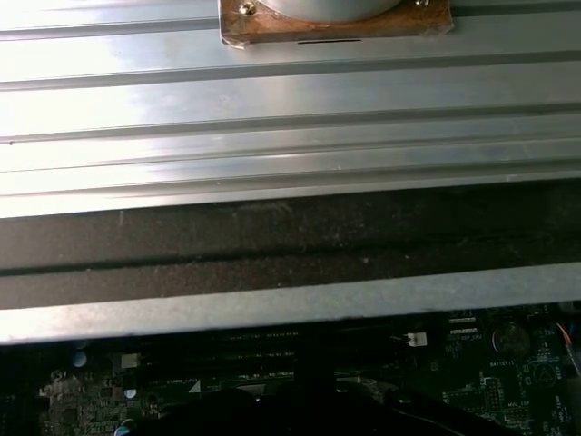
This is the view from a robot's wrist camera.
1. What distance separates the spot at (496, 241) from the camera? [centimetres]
5.4 centimetres
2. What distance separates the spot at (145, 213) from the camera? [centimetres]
5.2 centimetres
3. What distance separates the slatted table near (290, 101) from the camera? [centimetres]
24.3 centimetres
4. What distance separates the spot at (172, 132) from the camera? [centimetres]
24.0 centimetres
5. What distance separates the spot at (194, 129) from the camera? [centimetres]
24.0 centimetres
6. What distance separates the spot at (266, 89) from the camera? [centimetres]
24.4 centimetres
